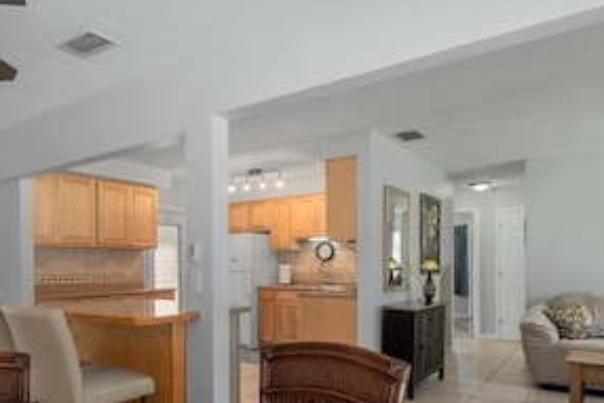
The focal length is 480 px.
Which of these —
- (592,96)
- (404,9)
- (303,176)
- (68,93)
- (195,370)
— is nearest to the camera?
(404,9)

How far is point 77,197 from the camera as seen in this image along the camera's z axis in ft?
15.8

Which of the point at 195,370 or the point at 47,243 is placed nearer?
the point at 195,370

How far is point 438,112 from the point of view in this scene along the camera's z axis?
413 cm

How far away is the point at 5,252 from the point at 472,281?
6.40 m

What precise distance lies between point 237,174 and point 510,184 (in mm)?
4056

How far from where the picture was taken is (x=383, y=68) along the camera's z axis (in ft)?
7.20

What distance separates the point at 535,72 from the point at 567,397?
2.78m

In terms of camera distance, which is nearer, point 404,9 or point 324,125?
point 404,9

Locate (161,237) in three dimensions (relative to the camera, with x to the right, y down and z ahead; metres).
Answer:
(-2.06, 0.55, 6.69)

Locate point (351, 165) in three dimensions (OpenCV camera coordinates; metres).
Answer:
(0.41, -0.29, 4.66)

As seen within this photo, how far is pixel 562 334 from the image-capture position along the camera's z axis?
15.7 ft

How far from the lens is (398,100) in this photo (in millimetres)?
3773

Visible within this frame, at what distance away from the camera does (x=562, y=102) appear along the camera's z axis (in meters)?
4.07

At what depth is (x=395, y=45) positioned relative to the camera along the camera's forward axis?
216 centimetres

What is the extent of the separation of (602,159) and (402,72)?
14.4ft

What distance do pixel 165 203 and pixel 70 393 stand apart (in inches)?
183

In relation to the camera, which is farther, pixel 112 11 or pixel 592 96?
pixel 592 96

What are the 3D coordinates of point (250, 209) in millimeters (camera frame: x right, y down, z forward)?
(-779, 169, 6711)

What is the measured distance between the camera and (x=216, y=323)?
2617 mm

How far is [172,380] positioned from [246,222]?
4.20 m

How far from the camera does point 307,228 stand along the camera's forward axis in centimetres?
631

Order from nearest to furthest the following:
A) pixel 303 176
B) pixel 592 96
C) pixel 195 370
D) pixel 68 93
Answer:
pixel 195 370
pixel 68 93
pixel 592 96
pixel 303 176
